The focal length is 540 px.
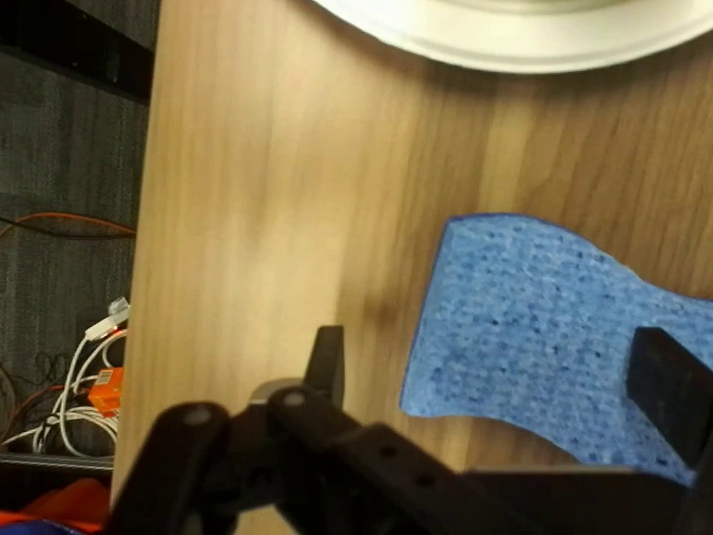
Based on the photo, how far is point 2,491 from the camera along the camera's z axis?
1300 mm

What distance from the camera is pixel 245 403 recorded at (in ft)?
0.660

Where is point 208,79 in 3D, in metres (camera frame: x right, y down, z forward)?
(-0.050, -0.064, 0.190)

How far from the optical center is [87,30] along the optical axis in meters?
0.777

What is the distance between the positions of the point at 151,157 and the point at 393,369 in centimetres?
11.3

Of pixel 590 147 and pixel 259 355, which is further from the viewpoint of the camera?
pixel 259 355

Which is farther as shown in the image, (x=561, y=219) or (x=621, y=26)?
(x=561, y=219)

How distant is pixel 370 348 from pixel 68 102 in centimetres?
136.1

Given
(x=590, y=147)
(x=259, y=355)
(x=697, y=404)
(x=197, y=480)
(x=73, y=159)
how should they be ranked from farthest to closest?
(x=73, y=159)
(x=259, y=355)
(x=590, y=147)
(x=697, y=404)
(x=197, y=480)

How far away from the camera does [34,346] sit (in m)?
1.372

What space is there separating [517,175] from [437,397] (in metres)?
0.079

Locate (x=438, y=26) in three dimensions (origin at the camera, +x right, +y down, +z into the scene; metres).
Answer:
(0.024, -0.070, 0.159)

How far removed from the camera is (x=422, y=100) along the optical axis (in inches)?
7.18

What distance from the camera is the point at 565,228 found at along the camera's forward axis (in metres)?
0.170

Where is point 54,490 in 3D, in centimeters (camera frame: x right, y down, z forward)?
(-68.6, 50.7, 128.0)

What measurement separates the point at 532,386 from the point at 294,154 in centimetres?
11.1

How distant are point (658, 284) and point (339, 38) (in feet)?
0.447

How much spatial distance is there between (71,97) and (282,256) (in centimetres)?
133.4

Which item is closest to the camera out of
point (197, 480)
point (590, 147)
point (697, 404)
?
point (197, 480)

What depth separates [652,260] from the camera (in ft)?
0.590

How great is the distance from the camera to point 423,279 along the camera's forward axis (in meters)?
0.189

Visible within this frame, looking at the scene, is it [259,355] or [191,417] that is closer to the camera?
[191,417]

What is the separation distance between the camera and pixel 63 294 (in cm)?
135.1
